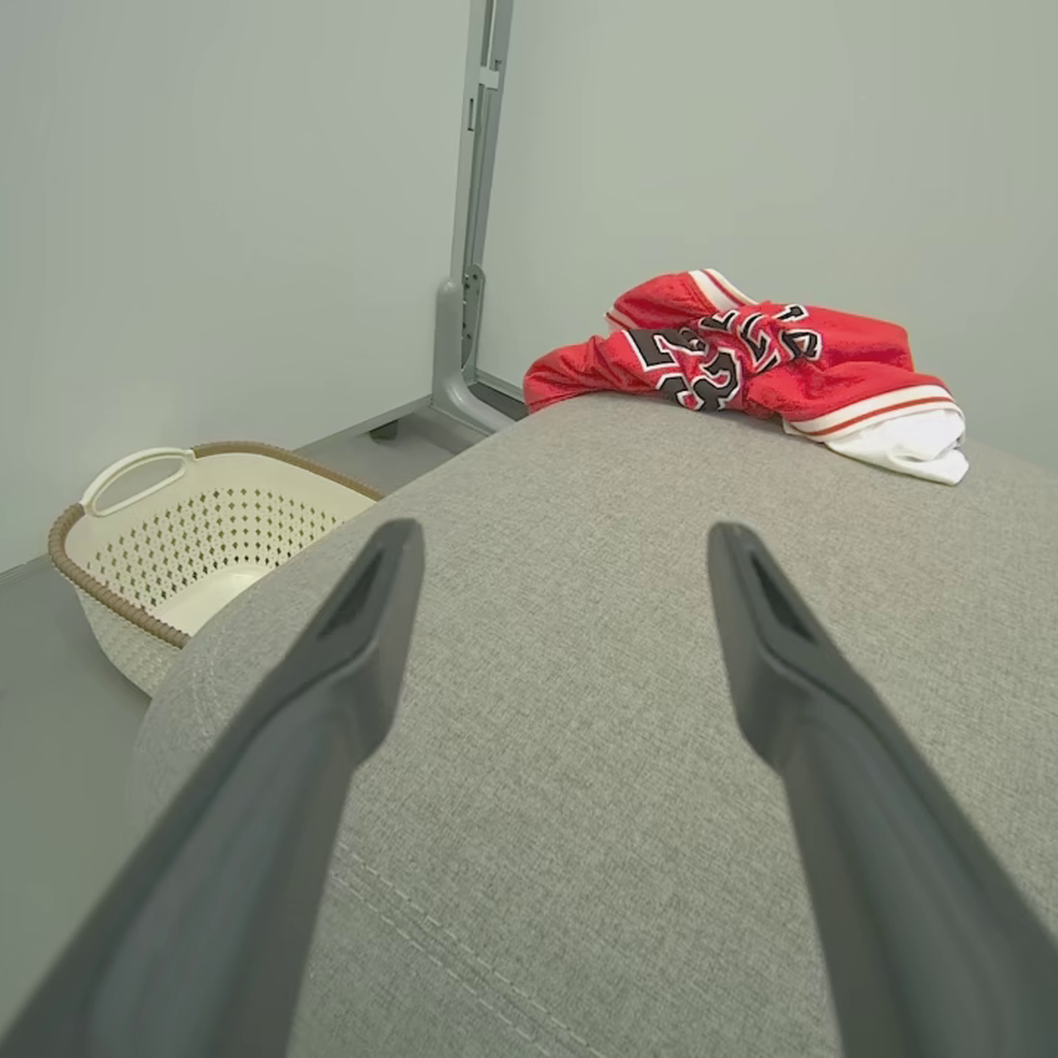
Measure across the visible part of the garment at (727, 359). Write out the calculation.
Real size ≈ 23.3 cm
Opposite edges: (596, 336), (955, 399)
Apparent size = √((955 − 596)² + (399 − 336)²) = 364 px
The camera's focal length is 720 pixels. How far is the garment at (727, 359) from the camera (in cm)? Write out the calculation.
Distance = focal length × real size ÷ apparent size = 720 × 23.3 ÷ 364 = 46.1 cm
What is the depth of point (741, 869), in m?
0.224
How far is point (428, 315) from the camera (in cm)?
95.1
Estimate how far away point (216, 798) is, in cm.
6.4
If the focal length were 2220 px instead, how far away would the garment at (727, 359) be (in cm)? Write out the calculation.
Distance = focal length × real size ÷ apparent size = 2220 × 23.3 ÷ 364 = 142.1 cm
